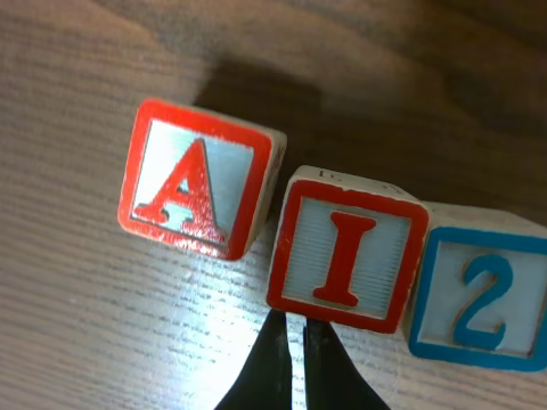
Euclidean the block near (194, 179)–the brown wood-grain table near (39, 285) (centimetres) ... 8.1
distance from camera to the brown wood-grain table near (39, 285) (centimetres) ... 12.3
the spot at (451, 172) vs the block near (194, 179) closest ... block near (194, 179)
